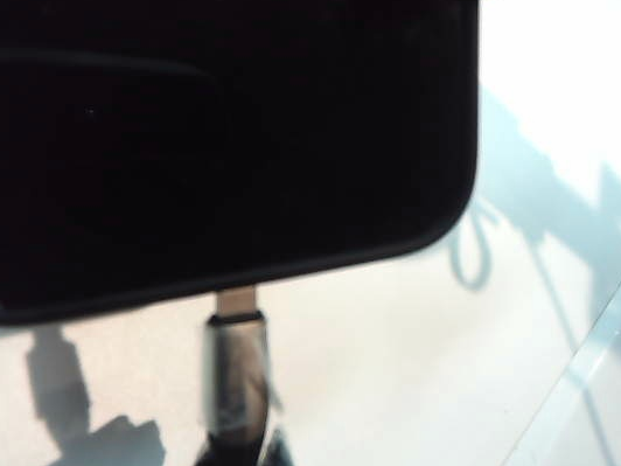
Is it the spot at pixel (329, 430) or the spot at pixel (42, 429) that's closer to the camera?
spot at pixel (42, 429)

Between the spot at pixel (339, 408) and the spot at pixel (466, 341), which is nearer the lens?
spot at pixel (339, 408)

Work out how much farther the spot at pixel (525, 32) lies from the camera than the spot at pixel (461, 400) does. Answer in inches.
4.1

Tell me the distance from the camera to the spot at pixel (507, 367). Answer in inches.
8.9

